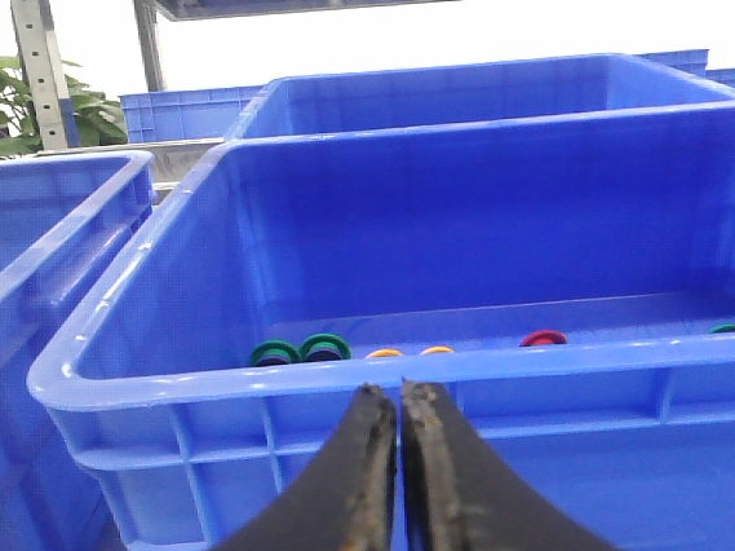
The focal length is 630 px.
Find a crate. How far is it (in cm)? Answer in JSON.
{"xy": [377, 100], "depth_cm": 76.7}
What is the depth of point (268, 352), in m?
0.449
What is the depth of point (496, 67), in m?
0.754
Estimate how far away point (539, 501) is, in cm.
7.5
